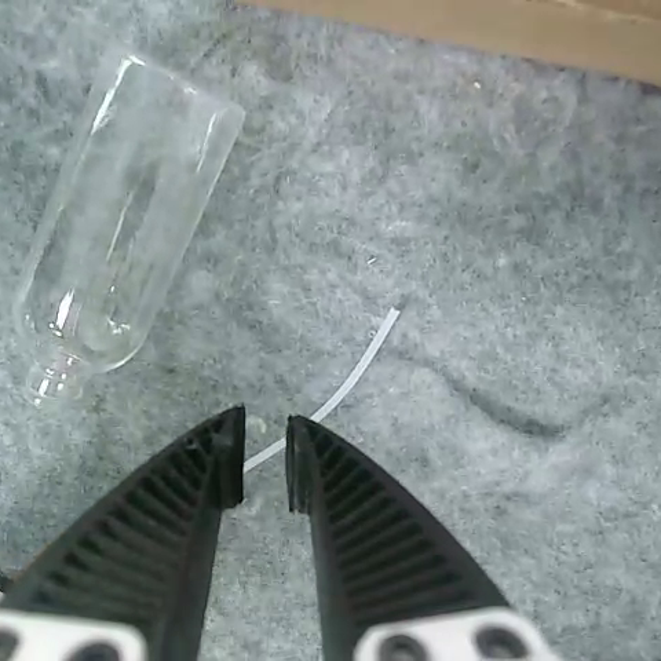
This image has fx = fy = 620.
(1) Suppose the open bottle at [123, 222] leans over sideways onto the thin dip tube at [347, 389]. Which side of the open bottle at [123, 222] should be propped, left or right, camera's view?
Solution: right
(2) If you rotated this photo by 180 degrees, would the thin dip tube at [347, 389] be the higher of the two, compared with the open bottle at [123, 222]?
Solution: yes
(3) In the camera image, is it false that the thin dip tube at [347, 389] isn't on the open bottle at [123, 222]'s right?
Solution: yes
